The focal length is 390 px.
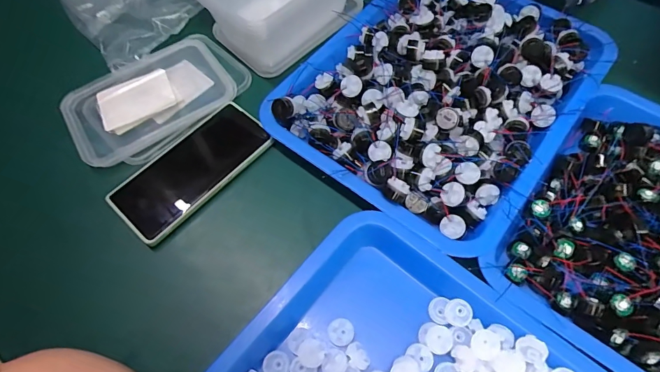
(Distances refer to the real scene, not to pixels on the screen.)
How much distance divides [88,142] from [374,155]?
0.287 metres

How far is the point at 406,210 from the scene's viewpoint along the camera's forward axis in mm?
343

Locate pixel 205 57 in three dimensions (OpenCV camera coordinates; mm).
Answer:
(-146, -151, 461)

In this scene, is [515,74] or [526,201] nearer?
[526,201]

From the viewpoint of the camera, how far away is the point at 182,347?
0.326 meters

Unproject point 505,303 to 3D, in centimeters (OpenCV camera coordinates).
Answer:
(13.5, 9.1, 30.2)

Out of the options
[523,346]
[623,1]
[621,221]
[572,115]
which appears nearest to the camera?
[523,346]

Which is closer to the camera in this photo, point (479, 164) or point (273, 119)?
point (479, 164)

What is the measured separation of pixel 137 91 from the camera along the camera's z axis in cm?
42.0

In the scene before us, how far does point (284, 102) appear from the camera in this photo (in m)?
0.389

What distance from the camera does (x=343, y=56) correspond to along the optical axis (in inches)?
17.19

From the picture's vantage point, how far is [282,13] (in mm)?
386

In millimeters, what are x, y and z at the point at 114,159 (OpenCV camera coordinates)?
(-215, -27, 391)

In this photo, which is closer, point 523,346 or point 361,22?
point 523,346

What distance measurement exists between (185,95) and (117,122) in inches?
2.91

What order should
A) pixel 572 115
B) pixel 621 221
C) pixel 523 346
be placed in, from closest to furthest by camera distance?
pixel 523 346 < pixel 621 221 < pixel 572 115

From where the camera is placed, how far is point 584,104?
385mm

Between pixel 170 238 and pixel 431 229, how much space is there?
0.238 m

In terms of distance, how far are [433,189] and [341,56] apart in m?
0.186

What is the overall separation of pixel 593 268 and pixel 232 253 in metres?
0.312

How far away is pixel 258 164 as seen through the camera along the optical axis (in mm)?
403

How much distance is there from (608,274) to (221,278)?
32.9cm

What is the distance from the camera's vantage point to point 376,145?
36.6 cm
